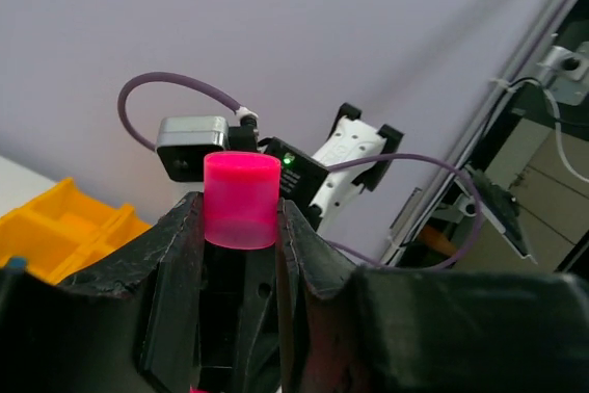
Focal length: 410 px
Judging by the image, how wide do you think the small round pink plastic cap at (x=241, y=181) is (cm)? Approx. 2.5 cm.
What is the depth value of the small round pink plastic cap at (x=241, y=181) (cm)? Approx. 13.4 cm.
